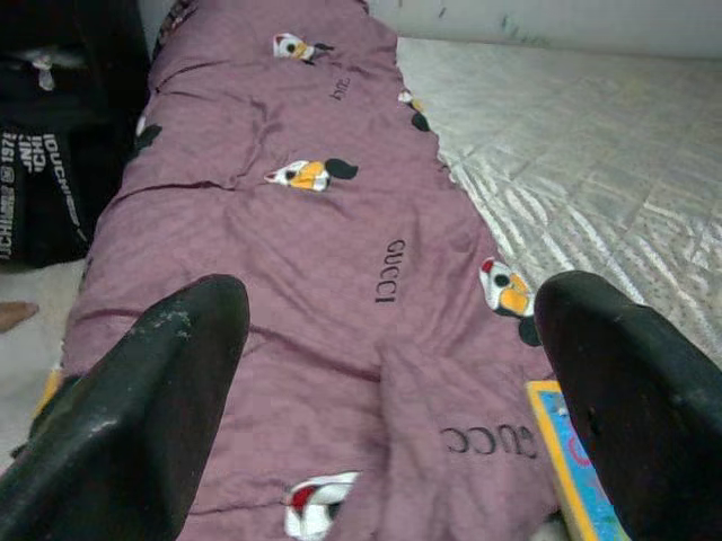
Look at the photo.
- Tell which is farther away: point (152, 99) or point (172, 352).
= point (152, 99)
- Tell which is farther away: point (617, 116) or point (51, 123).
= point (617, 116)
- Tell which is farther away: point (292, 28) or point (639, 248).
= point (292, 28)
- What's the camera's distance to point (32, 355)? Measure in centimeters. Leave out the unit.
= 82.9
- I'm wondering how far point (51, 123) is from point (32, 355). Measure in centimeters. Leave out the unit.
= 43.7
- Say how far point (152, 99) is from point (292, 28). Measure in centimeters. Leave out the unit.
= 36.2
